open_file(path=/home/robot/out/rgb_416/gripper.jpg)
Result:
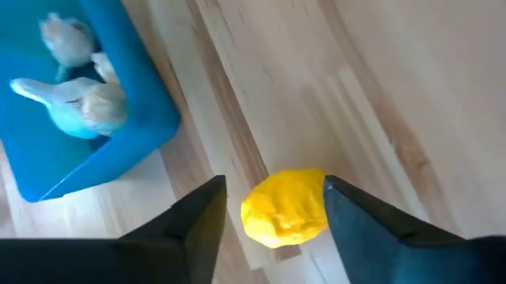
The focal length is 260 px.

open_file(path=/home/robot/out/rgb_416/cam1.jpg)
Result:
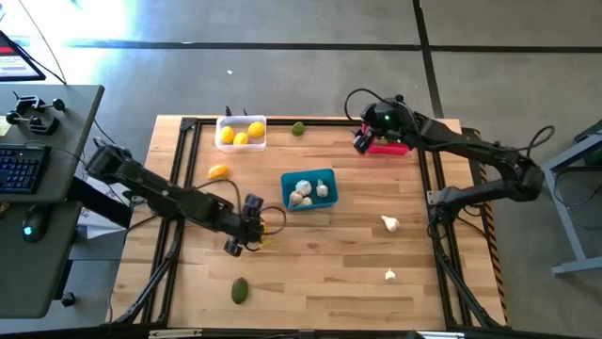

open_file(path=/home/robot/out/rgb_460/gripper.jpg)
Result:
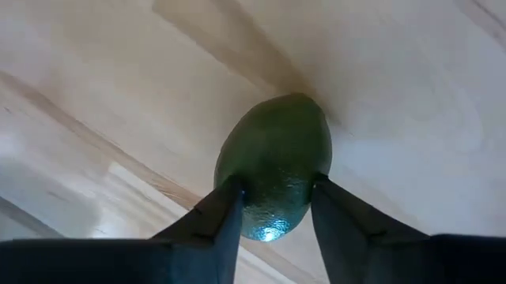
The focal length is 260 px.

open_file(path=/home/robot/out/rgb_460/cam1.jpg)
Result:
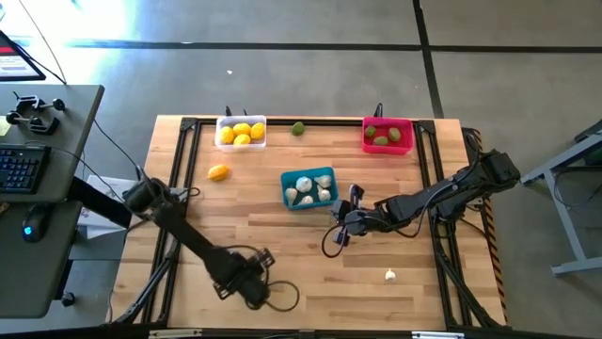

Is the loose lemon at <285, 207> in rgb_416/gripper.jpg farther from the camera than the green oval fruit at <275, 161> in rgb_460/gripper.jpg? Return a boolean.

true

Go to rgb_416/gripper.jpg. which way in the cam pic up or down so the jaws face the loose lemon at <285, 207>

down

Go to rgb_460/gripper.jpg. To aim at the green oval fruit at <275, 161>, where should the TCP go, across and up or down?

2 millimetres left, 14 millimetres up

